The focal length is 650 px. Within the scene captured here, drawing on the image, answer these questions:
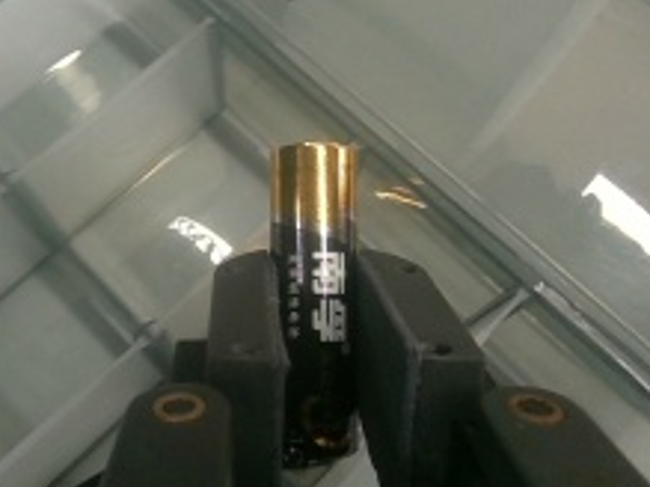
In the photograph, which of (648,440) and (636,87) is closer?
(648,440)

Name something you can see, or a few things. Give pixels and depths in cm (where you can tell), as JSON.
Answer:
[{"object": "lid", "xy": [544, 114], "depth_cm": 20.1}, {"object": "battery", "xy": [313, 292]}]

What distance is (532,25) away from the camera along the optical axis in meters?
0.211

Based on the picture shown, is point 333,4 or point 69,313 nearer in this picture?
point 69,313

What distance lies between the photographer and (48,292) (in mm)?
168

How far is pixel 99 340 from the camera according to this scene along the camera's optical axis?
0.544ft

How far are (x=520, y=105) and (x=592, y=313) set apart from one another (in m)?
0.067

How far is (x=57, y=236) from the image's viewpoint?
166 millimetres

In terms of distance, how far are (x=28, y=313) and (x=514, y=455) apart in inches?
5.59

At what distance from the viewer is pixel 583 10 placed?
0.705 ft

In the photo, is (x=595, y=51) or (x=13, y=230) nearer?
(x=13, y=230)

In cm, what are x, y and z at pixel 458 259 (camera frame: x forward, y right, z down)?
(18.3, 3.6, 0.5)

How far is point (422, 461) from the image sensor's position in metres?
0.072

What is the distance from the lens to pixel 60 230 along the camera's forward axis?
0.166 meters

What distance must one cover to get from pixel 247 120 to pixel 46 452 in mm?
108

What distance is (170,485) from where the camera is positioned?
56 mm

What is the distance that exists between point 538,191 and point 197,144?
3.88 inches

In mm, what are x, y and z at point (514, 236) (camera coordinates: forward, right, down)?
(181, 51, -2)
